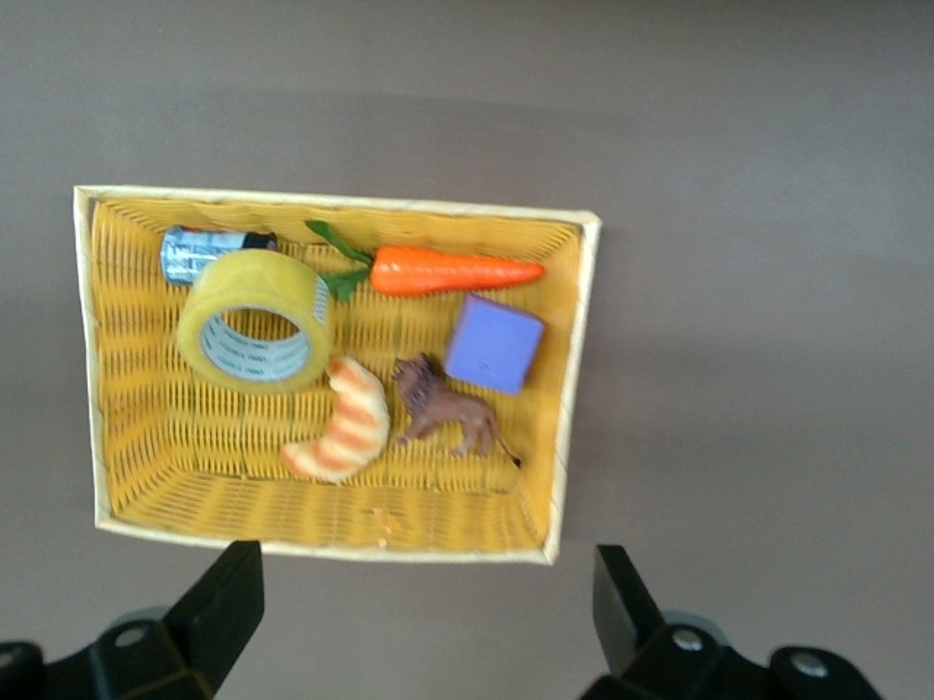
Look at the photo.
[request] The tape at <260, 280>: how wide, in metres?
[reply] 0.105 metres
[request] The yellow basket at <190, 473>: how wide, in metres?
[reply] 0.376 metres
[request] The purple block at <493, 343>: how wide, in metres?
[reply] 0.064 metres
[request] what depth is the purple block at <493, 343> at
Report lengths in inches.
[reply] 17.3 inches
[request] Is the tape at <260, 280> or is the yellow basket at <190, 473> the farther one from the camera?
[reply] The yellow basket
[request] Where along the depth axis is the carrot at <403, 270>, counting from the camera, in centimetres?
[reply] 45.3 centimetres
